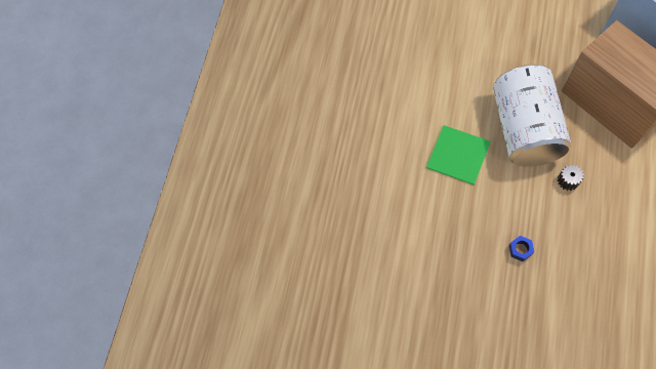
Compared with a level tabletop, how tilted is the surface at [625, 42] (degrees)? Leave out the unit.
0

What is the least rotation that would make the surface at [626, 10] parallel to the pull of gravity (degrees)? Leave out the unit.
0

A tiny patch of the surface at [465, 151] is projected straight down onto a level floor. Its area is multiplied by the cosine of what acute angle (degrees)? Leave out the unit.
0

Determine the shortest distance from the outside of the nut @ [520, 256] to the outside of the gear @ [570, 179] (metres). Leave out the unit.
0.085

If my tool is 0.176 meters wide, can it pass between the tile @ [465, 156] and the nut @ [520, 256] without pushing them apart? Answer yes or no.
No.

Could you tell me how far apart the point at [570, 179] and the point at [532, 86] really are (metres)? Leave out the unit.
0.124

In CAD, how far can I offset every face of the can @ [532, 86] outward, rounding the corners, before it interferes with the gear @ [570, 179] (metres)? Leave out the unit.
0.012

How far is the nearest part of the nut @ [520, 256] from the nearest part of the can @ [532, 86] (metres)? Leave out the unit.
0.091

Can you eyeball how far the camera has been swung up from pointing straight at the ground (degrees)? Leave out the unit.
22

